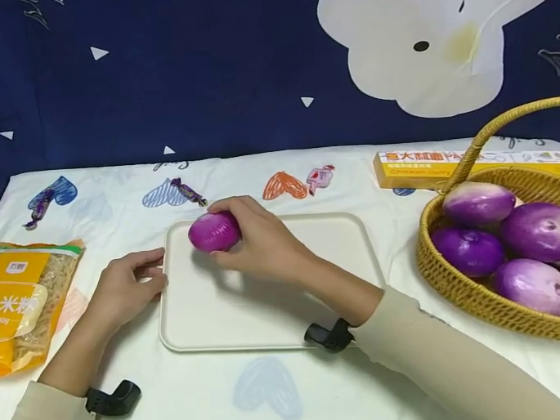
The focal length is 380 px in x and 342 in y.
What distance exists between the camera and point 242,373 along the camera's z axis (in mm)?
475

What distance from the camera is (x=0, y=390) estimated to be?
0.42 metres

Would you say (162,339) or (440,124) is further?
(440,124)

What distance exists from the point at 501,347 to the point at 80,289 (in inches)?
21.23

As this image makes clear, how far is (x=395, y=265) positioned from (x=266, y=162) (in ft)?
0.95

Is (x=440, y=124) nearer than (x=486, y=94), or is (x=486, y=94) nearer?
(x=486, y=94)

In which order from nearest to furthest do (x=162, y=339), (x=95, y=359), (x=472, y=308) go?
(x=95, y=359)
(x=162, y=339)
(x=472, y=308)

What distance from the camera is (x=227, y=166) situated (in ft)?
2.32

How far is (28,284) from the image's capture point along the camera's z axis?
0.47 m

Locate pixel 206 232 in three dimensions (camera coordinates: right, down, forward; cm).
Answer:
(-9.4, 3.3, 49.0)

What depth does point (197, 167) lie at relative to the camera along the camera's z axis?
69.2 centimetres

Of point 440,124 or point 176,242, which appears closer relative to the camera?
point 176,242

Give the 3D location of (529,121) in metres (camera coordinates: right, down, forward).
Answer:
(0.452, -0.188, 0.821)

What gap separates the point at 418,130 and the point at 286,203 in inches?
11.44

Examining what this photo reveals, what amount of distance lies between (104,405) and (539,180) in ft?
2.12

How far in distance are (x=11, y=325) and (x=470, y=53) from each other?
0.73 m

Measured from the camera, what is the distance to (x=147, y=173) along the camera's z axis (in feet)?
2.21

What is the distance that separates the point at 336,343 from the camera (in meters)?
0.46

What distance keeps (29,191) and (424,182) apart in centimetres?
67.6

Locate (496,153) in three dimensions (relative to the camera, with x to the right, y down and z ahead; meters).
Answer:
(0.339, -0.105, 0.703)

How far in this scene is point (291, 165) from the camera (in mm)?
712

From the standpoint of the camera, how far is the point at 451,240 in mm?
552

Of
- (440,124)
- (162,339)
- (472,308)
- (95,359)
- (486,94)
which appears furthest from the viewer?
(440,124)
